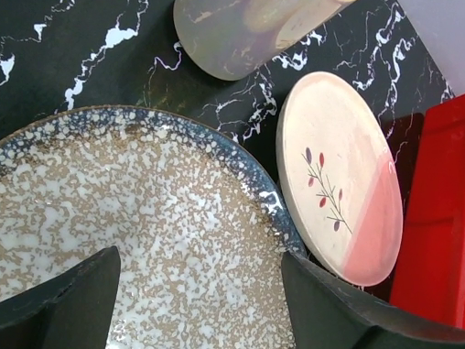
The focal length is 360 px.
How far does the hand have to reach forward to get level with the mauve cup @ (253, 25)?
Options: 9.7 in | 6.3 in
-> 6.3 in
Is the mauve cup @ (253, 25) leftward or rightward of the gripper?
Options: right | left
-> right
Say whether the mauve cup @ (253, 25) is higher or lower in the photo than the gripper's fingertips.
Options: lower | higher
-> higher
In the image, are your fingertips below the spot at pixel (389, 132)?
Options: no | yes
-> yes
